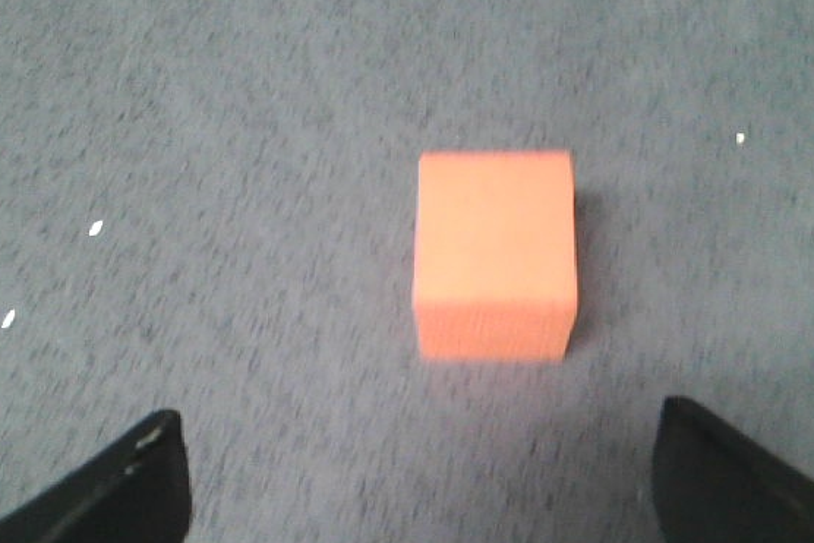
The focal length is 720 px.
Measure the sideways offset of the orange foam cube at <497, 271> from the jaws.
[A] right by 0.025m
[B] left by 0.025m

A

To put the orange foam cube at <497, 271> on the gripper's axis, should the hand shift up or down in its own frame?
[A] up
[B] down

B

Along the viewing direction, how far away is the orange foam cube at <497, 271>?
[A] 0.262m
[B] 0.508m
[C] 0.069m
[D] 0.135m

A

